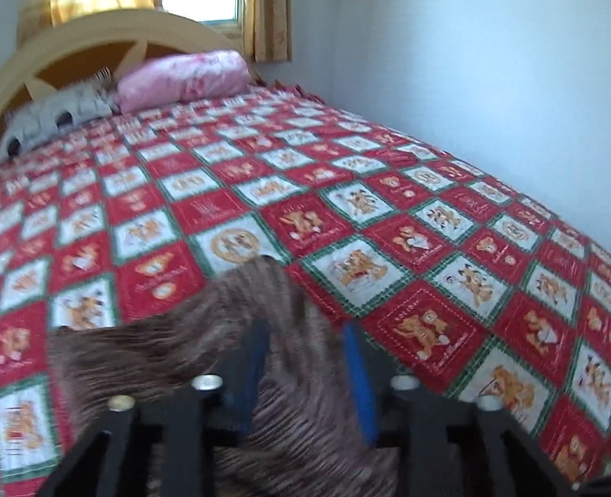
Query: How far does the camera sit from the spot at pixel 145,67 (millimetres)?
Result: About 943 mm
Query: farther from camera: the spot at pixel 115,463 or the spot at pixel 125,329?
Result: The spot at pixel 125,329
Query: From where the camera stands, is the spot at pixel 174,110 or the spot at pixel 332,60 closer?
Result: The spot at pixel 174,110
